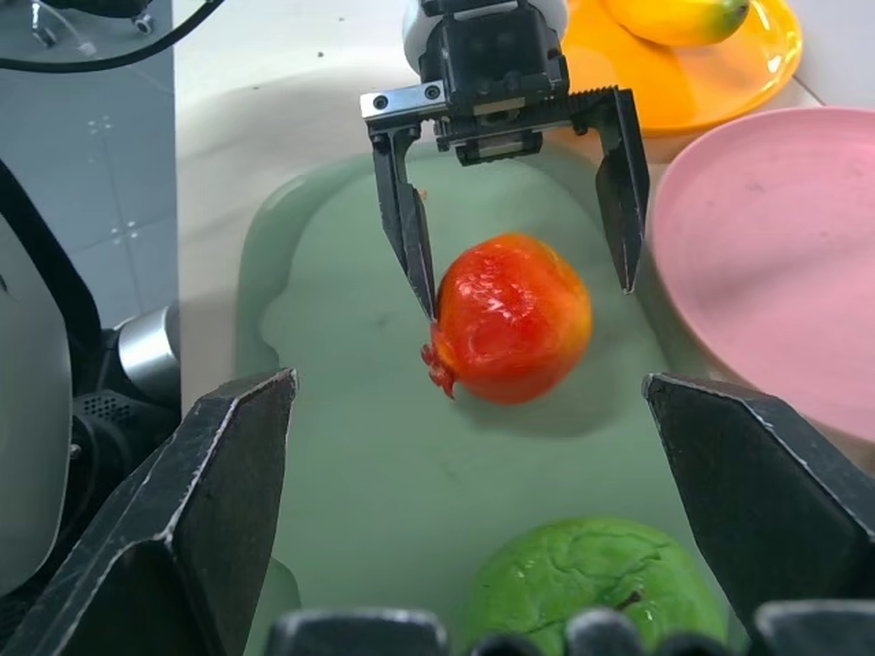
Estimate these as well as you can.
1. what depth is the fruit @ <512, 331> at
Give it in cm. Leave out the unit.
19.5
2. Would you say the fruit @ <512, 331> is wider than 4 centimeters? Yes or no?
yes
